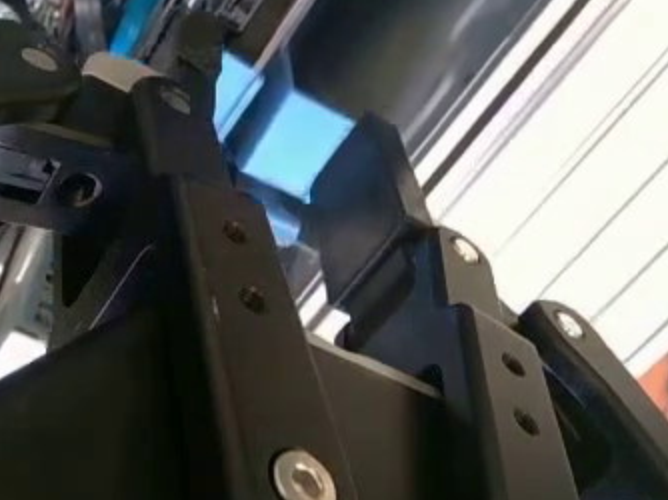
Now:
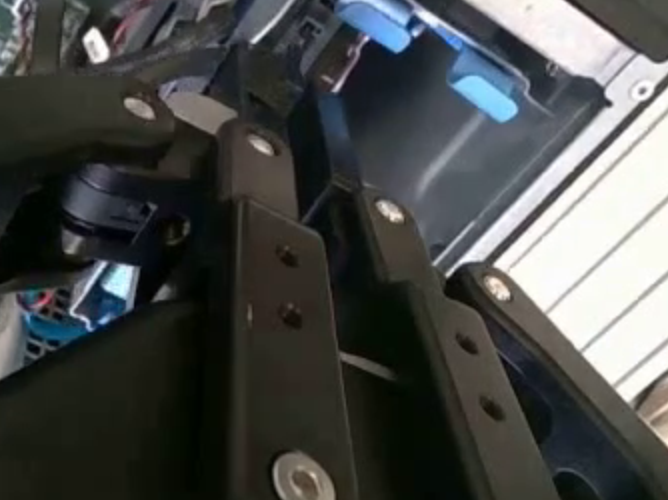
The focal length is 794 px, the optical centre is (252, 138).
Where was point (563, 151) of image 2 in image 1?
out of view
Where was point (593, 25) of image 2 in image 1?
out of view
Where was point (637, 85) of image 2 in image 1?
out of view
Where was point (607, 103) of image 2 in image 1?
out of view
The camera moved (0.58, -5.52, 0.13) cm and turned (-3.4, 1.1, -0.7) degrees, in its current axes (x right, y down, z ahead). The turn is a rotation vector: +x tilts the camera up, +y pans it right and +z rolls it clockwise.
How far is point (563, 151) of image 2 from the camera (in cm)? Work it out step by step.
In image 1: out of view, so can't triangulate
Depth by eye ≈ 17.4 cm
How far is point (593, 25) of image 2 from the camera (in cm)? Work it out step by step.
In image 1: out of view, so can't triangulate
Depth by eye ≈ 15.6 cm
